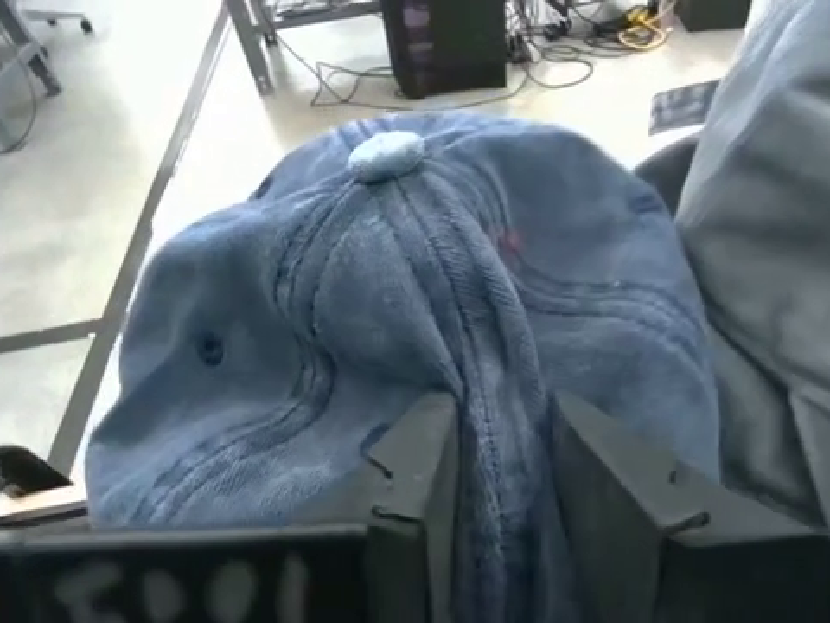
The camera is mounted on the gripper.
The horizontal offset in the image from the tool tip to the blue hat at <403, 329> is 2.1 centimetres left.
